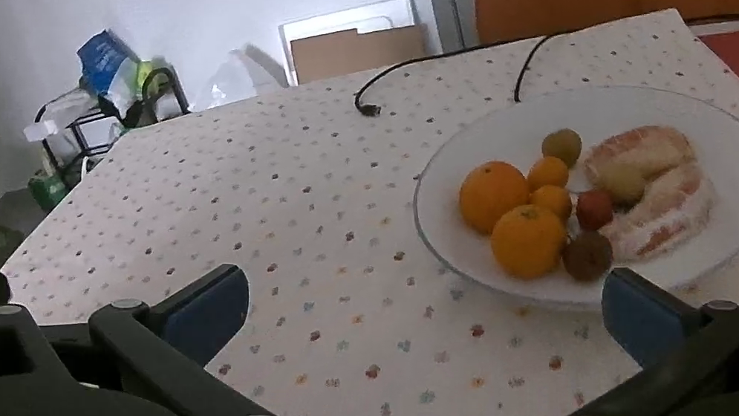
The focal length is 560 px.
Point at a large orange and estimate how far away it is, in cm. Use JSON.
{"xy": [495, 188], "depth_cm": 30.2}
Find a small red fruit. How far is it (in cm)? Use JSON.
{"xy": [593, 209], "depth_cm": 28.5}
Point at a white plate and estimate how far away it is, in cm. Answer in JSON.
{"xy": [734, 158], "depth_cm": 28.5}
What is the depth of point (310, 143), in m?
0.486
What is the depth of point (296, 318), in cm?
29.6
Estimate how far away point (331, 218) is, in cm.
37.6
